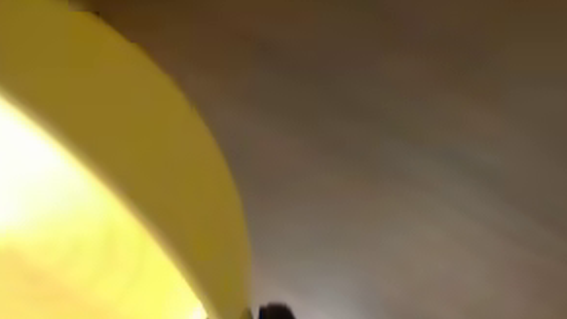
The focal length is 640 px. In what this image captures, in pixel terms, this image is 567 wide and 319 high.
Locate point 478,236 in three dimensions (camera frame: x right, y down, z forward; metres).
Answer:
(0.064, 0.025, 0.213)

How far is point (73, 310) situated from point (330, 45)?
0.322 feet

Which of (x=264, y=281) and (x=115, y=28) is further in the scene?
(x=264, y=281)

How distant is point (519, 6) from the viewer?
0.178 m

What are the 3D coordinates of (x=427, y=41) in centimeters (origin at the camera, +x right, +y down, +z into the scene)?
(4.1, -3.4, 18.2)

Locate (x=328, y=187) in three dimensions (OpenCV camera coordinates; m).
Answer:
(0.014, 0.009, 0.203)

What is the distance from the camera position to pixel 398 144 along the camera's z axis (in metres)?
0.197

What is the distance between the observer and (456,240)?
21.3 cm

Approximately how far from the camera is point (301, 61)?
0.602 ft

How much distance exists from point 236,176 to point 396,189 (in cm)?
5.1

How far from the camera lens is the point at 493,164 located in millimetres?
201

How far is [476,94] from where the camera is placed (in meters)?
0.190

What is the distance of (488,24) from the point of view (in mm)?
180

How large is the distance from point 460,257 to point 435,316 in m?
0.025

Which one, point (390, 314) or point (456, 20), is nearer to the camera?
point (456, 20)

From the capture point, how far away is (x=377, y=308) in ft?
0.739

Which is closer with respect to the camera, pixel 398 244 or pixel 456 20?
pixel 456 20

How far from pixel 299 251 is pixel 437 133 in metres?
0.060

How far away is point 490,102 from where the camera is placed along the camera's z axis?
0.628 feet

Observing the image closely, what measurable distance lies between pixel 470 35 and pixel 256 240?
0.093 meters

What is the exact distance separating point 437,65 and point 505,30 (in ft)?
0.070
